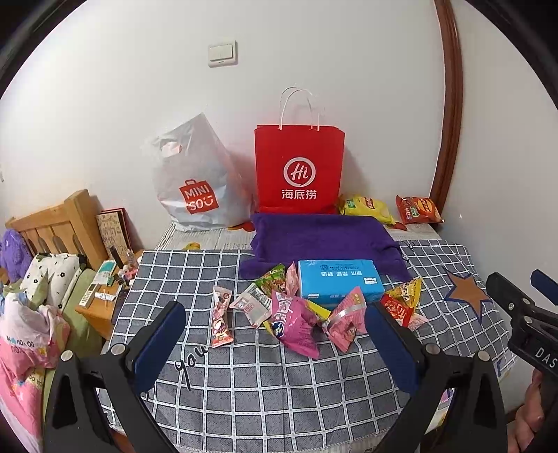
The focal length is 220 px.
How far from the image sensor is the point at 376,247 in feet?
1.659

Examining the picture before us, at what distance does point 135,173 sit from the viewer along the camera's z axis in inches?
24.83

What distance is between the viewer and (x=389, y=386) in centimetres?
24.7

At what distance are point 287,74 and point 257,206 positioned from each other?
424 millimetres

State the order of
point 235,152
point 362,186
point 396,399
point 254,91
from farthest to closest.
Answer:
1. point 362,186
2. point 235,152
3. point 254,91
4. point 396,399

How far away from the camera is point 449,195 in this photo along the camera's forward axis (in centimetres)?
62.5

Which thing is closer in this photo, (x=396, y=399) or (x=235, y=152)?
(x=396, y=399)

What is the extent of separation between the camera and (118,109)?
481 mm

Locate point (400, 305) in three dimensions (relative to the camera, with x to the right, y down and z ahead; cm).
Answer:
(22.7, 11.4, 33.0)

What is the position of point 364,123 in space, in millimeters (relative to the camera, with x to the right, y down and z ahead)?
(284, -379, 568)

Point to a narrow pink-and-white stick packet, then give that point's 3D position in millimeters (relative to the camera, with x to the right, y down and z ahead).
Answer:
[220,322], at (-92, 135, 335)

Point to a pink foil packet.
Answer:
[345,321]

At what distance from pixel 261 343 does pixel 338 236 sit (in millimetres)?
358

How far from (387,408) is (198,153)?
0.618 meters

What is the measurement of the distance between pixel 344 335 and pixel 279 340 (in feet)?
0.350

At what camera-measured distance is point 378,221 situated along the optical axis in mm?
578

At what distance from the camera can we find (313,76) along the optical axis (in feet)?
1.588

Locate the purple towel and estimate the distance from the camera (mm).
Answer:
(321, 240), 555 mm

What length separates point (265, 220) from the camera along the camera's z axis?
0.576 m

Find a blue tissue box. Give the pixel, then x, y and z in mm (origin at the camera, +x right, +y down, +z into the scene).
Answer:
(338, 282), at (111, 71, 362)

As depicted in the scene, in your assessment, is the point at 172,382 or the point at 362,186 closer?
the point at 172,382

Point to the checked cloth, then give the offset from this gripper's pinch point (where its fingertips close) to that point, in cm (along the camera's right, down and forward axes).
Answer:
(279, 390), offset (0.6, 17.7, 12.2)
